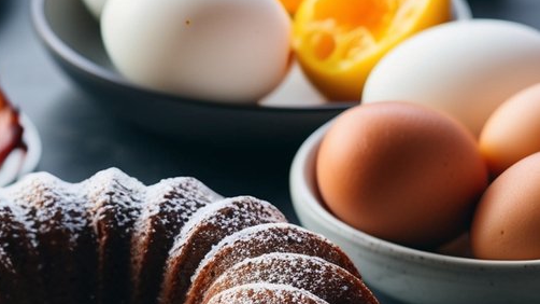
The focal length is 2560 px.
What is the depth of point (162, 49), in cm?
113.5
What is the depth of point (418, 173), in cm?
99.5
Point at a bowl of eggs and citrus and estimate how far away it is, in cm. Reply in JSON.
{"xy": [236, 4], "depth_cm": 113.2}
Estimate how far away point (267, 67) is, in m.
1.14
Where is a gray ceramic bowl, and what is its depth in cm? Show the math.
Pixel: (164, 107)
Opposite edges: (38, 32), (328, 119)
Span in the image = sqrt((328 - 38)**2 + (119 - 32)**2) = 303 px
Physical span ~ 13.5 cm
Depth = focal length * physical span / span in the image = 2560 * 13.5 / 303 = 114.1 cm
